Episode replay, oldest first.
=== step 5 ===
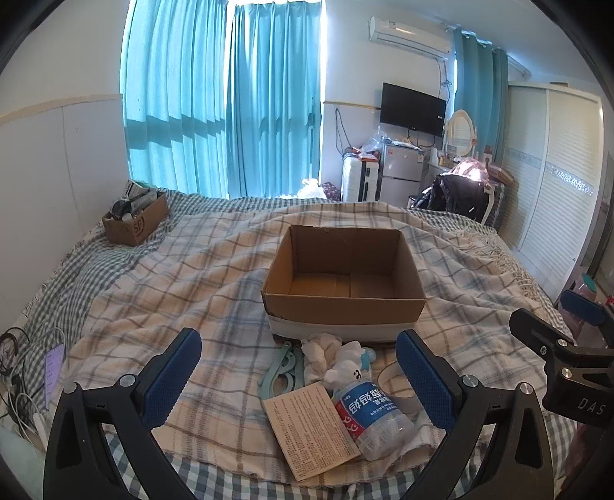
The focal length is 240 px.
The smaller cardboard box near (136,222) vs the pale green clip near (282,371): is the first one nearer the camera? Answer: no
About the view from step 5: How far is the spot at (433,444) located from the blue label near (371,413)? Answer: 80 millimetres
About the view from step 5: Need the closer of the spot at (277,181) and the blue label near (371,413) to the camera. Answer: the blue label near (371,413)
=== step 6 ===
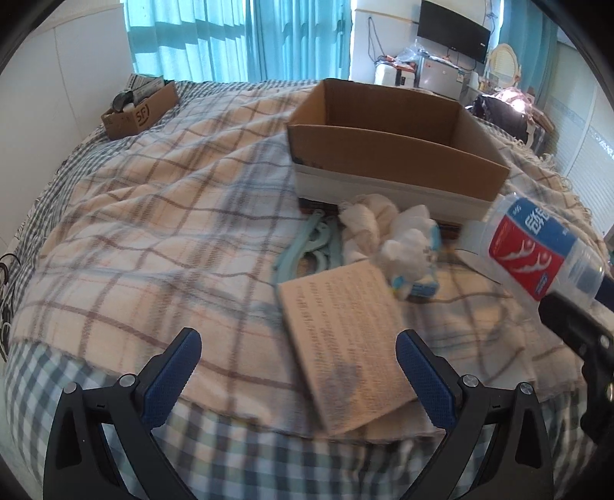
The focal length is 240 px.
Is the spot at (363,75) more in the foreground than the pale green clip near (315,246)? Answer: no
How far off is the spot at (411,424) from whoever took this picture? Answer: 121 millimetres
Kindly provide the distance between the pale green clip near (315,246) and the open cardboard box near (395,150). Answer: 116 millimetres
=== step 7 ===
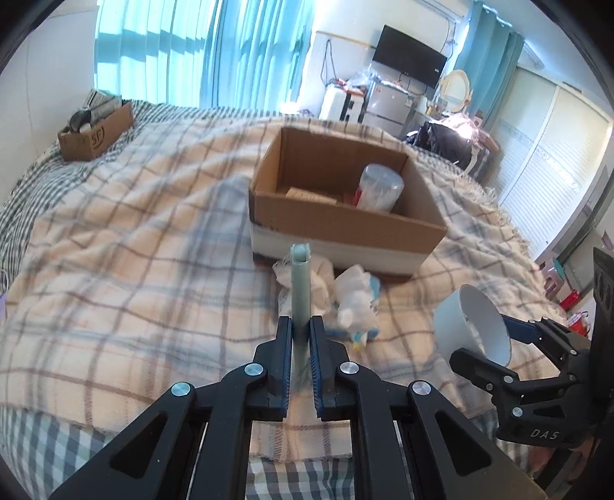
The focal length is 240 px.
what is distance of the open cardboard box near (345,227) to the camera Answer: 227 millimetres
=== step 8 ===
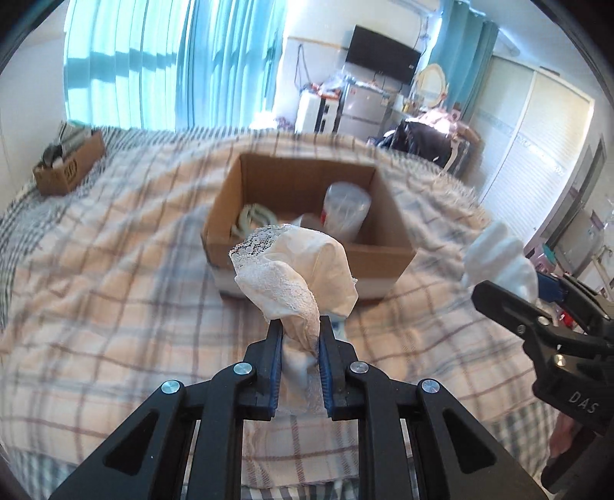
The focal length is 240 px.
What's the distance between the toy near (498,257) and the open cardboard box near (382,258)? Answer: 125 millimetres
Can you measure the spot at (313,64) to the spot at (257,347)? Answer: 2376 millimetres
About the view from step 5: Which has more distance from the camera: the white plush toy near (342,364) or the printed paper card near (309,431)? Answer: the white plush toy
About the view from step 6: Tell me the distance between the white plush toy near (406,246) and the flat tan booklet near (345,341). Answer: 83 millimetres
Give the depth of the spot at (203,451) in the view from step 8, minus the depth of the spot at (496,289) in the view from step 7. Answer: -205 millimetres
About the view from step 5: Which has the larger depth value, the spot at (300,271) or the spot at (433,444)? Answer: the spot at (300,271)
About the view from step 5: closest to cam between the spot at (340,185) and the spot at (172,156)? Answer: the spot at (172,156)
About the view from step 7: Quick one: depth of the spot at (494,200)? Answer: 412 millimetres
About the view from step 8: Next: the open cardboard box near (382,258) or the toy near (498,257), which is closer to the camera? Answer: the toy
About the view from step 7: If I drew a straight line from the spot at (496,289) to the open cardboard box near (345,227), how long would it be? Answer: 245 millimetres
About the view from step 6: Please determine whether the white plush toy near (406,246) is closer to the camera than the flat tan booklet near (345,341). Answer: no
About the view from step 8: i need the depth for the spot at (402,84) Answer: 1707 millimetres
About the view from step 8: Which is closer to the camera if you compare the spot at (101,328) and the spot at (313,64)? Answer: the spot at (101,328)
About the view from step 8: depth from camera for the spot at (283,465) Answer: 156 millimetres
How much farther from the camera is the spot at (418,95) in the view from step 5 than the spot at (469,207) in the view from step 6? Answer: 1487 millimetres
